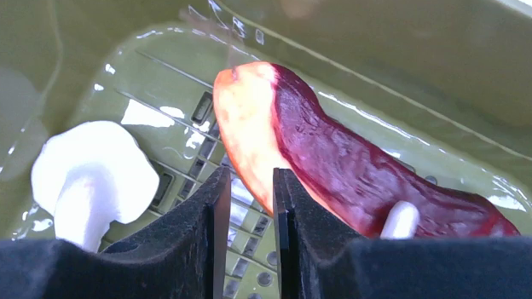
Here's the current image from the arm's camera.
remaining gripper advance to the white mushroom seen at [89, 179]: 3.9 cm
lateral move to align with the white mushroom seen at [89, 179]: left 10.2 cm
